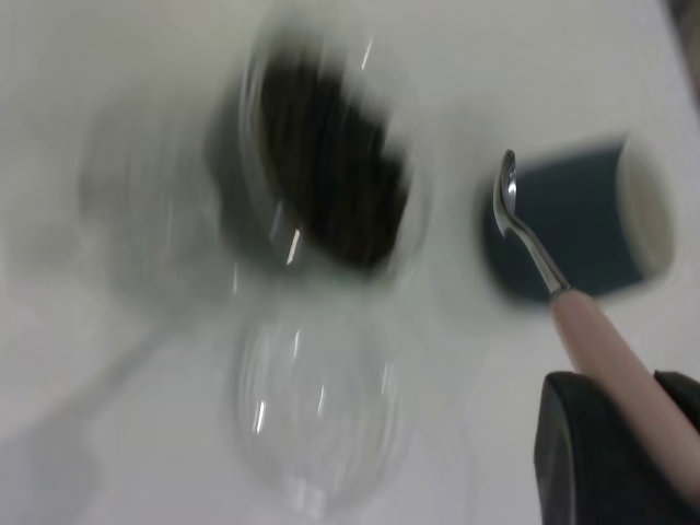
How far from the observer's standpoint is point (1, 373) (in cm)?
20.6

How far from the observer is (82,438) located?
220 millimetres

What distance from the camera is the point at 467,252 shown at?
1.298 ft

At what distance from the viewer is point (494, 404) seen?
15.30 inches

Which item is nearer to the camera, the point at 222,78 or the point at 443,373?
the point at 222,78

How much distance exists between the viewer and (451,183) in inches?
15.70

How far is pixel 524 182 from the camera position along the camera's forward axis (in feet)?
1.277

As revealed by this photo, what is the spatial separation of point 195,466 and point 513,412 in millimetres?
216

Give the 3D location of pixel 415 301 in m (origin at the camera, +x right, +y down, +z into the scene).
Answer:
(0.031, 0.017, 0.355)

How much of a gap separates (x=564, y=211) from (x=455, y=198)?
0.064 metres

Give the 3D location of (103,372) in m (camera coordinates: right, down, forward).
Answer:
(-0.086, 0.035, 0.229)

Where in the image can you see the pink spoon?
(552, 290)

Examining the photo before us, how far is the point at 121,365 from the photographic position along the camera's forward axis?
23.4 centimetres

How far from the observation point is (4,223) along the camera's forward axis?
0.703 feet

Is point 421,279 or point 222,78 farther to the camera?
point 421,279

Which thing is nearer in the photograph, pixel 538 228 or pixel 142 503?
pixel 142 503

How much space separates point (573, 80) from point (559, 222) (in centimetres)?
23.1

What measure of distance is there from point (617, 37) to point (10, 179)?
0.588 m
